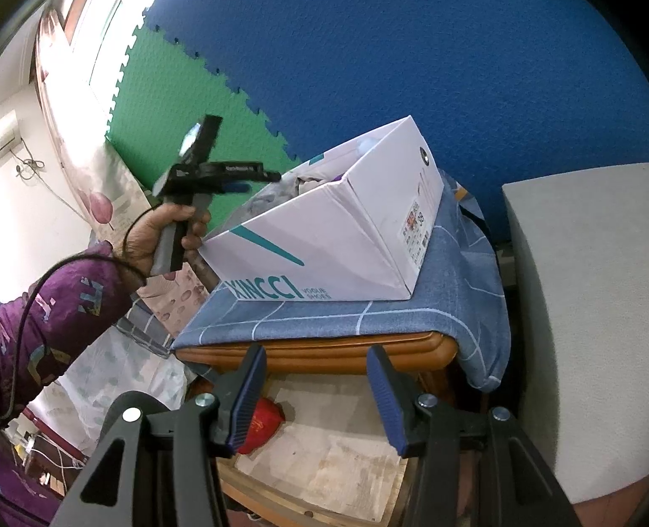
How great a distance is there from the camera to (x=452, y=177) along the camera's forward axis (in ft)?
1.571

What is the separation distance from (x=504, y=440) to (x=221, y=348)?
34.3 centimetres

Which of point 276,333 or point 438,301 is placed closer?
point 438,301

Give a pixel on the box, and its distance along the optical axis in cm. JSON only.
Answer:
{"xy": [320, 243], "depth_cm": 21.6}

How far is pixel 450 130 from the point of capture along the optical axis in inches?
16.30

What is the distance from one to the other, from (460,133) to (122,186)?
1.068 metres

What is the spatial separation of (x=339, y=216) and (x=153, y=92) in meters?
0.767

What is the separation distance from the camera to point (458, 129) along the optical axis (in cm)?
40.5

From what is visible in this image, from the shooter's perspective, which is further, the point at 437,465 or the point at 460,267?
the point at 460,267

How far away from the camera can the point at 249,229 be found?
0.246 m

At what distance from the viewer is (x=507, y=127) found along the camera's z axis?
350 millimetres

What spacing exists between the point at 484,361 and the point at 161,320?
1.001 m

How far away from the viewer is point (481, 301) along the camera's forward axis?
0.282 m

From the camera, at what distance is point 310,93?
46.6 cm

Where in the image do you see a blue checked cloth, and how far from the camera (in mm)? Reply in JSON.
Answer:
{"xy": [320, 319], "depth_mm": 246}

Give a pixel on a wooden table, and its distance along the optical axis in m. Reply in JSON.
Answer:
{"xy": [320, 352], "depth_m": 0.227}

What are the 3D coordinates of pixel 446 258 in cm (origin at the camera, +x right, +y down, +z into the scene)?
(12.1, -0.6, 23.7)

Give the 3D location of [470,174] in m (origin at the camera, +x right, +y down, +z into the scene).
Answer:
(0.303, -0.189, 0.452)

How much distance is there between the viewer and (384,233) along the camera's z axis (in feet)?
0.630

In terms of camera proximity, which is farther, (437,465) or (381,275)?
(381,275)

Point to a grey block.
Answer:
(585,306)
